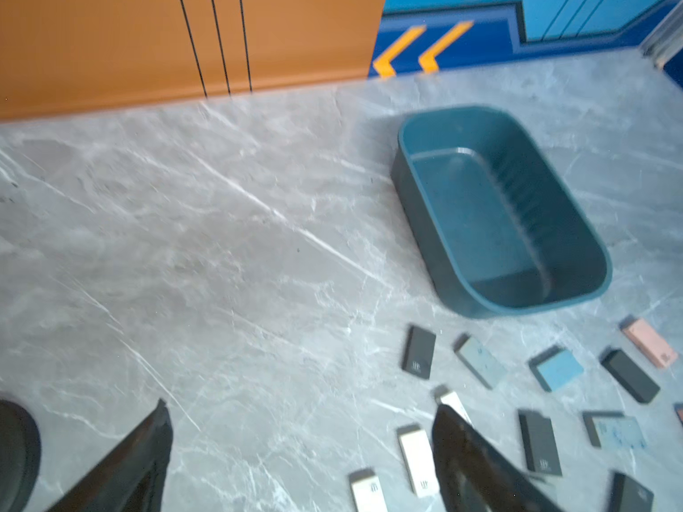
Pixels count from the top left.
### The point at (468,77) is how far from the camera?
1. 6.7 cm 2. 53.4 cm 3. 13.4 cm 4. 26.7 cm
2. 53.4 cm

### is the point at (166,228) behind the point at (308,446) depth-wise
1. No 2. Yes
2. Yes

### If you stretched a string from the point at (308,446) straight to the point at (194,117), how long would it be?
1. 26.7 cm 2. 42.0 cm
2. 42.0 cm

### How far is the point at (166,228) to the point at (396,161)?
1. 28.8 cm 2. 11.0 cm 3. 6.8 cm 4. 17.8 cm
1. 28.8 cm

